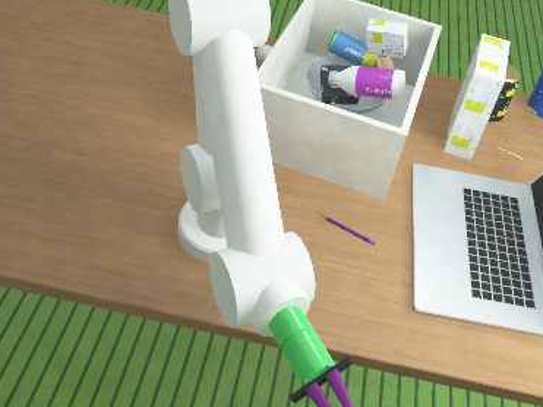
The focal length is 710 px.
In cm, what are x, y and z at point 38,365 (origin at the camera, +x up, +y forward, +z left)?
(-42.9, 199.9, 62.2)

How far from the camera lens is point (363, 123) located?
4.101 ft

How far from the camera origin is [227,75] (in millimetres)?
985

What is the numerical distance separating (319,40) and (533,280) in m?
0.724

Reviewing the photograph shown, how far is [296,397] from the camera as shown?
3.070 feet

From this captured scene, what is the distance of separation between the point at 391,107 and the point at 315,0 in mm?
294

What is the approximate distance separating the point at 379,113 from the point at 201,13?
0.669 m

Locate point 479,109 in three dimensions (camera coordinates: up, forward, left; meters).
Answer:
(0.187, 1.376, -0.414)

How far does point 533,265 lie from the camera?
1.278m

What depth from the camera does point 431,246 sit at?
1279 millimetres

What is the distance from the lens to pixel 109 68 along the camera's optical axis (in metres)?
1.526

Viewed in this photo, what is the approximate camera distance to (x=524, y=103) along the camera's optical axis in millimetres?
1634

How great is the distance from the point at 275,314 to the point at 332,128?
16.83 inches

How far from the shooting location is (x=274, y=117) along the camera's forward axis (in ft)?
4.305

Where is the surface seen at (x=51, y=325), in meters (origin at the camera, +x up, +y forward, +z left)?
(-0.339, 2.082, 0.616)

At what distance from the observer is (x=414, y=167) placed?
141.6 cm
